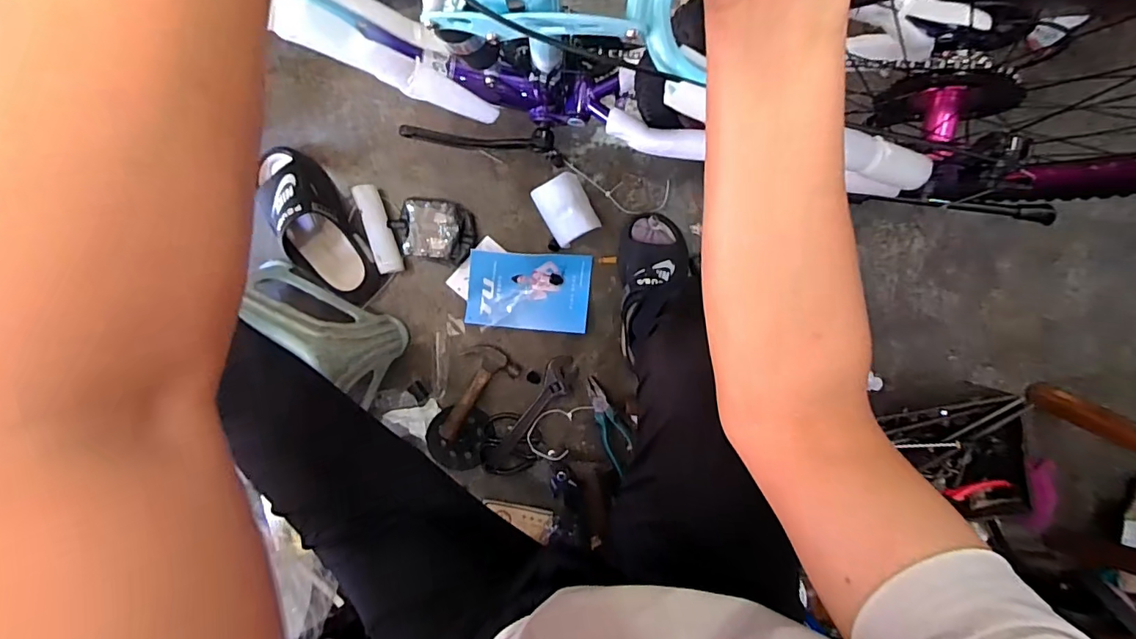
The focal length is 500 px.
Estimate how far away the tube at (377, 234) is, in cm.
84.1
